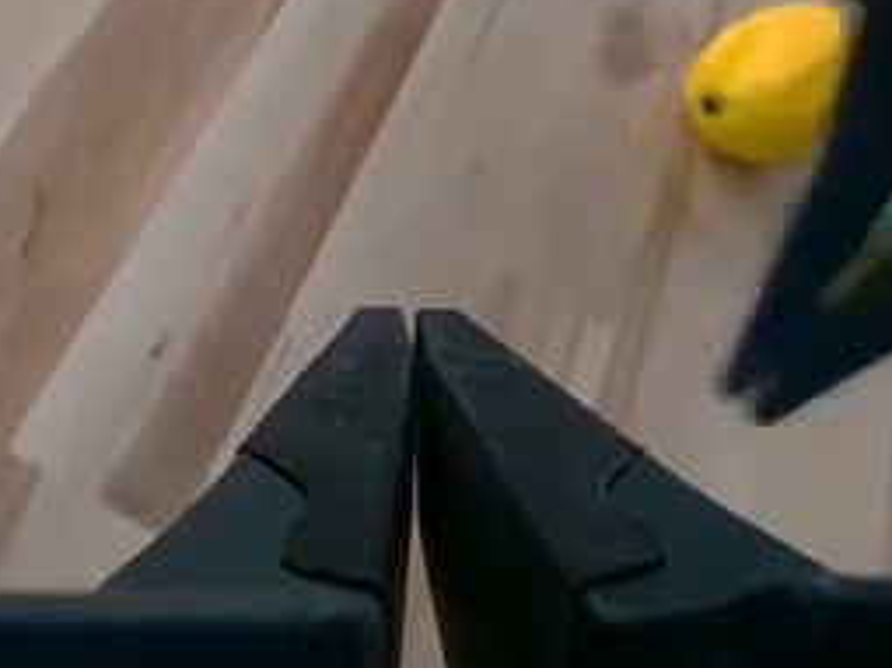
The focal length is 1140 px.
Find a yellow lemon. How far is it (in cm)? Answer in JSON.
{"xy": [771, 61], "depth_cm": 34.8}
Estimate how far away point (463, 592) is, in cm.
8.2
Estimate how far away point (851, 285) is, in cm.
17.1
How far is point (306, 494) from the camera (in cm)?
6.7
